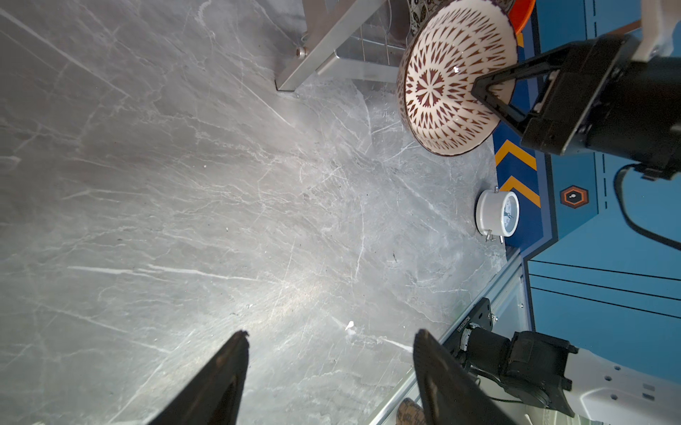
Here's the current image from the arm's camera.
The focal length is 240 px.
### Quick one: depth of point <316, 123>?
Maybe 26.0 cm.

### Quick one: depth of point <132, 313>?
Maybe 17.1 cm.

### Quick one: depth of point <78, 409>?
Maybe 15.5 cm.

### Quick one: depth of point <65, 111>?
Maybe 15.2 cm.

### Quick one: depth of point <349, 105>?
Maybe 28.8 cm.

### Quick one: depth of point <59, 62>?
Maybe 15.0 cm.

